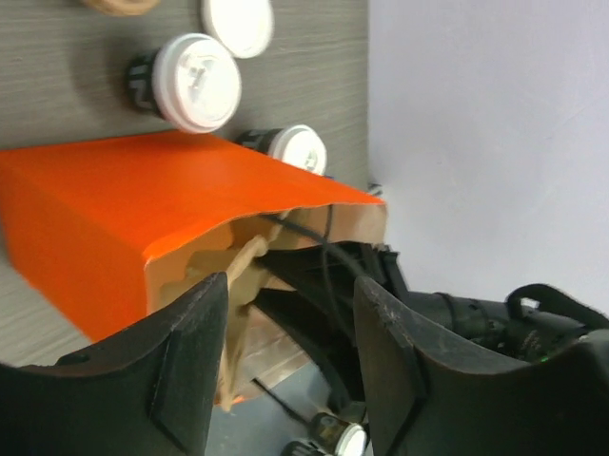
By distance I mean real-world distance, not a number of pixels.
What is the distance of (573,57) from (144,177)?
637 mm

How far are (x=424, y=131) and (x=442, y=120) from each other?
39 millimetres

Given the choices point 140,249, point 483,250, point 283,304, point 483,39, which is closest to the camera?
point 140,249

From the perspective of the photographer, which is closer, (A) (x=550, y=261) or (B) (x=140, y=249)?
(B) (x=140, y=249)

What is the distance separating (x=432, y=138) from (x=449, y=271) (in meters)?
0.286

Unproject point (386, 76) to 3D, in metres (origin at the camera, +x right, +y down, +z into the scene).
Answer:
(0.157, -0.291, 0.792)

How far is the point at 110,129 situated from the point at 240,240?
0.222 metres

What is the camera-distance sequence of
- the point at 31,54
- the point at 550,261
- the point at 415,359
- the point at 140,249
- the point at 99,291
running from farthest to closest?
the point at 550,261 > the point at 31,54 > the point at 99,291 > the point at 140,249 > the point at 415,359

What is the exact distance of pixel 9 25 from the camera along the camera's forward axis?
1.094ft

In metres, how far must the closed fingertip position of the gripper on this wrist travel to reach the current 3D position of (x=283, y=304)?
0.168

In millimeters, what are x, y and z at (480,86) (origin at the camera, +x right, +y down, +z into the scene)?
(298, -240, 703)

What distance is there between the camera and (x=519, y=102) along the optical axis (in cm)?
67.7

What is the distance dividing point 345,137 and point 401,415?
718 millimetres

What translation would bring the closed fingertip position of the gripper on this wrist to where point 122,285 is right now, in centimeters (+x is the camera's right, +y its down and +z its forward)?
(-10.2, 1.5, 9.0)

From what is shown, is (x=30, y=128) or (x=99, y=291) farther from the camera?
(x=30, y=128)

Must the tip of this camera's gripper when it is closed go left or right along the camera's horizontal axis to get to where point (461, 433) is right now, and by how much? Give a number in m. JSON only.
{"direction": "right", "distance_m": 0.028}

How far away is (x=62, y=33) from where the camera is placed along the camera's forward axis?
36.6 centimetres

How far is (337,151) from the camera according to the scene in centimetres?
75.3

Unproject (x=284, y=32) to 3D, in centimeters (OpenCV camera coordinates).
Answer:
(-2.8, -27.8, 58.4)

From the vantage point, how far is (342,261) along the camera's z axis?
0.292 metres

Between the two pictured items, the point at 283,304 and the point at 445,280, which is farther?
the point at 445,280

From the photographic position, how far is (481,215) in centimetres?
79.0

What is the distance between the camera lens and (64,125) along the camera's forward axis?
1.258 ft

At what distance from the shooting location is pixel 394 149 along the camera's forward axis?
846 millimetres

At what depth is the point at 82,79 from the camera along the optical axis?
387 mm

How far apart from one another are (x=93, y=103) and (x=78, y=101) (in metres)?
0.015

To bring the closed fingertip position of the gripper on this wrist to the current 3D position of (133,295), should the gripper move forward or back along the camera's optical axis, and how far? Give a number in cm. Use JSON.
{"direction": "forward", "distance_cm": 8.4}
